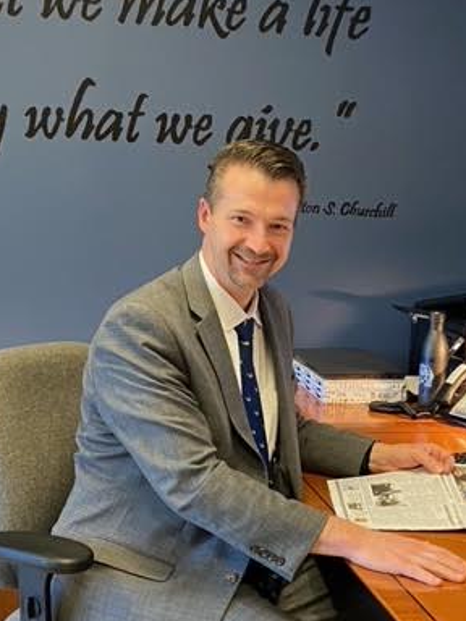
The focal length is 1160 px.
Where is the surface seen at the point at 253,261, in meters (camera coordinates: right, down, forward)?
(0.04, -0.09, 2.06)

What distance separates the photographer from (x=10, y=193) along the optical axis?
9.54 ft

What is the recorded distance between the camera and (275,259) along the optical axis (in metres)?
2.09

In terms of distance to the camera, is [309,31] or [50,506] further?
[309,31]

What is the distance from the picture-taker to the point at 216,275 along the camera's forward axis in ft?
6.89

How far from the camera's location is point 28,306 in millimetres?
2953

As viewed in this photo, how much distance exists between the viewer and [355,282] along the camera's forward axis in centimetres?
311

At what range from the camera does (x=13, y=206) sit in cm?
291

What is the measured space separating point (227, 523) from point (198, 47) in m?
1.46

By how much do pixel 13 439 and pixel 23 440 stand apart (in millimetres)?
23

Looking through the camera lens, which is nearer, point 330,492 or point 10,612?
point 330,492

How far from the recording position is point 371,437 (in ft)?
8.28

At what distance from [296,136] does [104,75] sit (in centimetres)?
51

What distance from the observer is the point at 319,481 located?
2.27m

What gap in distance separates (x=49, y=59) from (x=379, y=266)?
101cm

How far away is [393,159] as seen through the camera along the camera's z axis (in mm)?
3080

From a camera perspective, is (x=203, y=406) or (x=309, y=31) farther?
(x=309, y=31)

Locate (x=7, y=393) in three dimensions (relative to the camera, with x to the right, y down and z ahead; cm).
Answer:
(-42, 16, 216)

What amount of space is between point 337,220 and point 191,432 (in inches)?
50.5

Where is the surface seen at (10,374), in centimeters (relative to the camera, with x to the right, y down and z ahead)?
(-42, 12, 218)

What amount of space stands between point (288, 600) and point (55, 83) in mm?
1439
